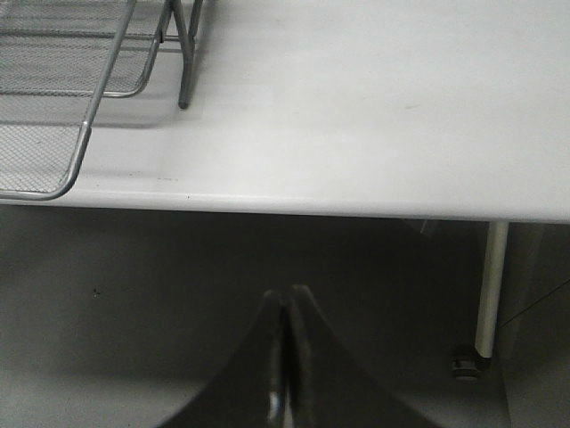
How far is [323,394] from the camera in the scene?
67mm

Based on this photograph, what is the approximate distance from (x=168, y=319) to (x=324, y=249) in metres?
0.44

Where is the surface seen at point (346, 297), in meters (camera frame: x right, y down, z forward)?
(0.164, 0.240, 1.128)

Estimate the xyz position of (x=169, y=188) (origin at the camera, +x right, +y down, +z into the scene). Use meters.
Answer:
(-0.110, -0.015, 0.428)

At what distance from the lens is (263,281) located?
45.33 inches

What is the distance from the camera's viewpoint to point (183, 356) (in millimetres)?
1075

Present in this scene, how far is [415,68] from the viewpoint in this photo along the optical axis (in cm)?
50.4

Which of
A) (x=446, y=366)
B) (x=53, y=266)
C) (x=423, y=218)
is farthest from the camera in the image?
(x=53, y=266)

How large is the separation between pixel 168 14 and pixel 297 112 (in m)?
0.16

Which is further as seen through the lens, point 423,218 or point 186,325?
point 186,325

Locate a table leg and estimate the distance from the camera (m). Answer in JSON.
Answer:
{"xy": [490, 285], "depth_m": 0.914}

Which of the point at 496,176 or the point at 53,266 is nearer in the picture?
the point at 496,176

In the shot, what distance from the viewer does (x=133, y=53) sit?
1.641 ft

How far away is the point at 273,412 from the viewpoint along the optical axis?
6.3 cm

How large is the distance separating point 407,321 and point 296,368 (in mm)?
1088

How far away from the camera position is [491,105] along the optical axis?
0.47 m

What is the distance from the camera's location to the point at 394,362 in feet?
3.45

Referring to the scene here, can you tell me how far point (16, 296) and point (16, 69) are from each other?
2.842 feet
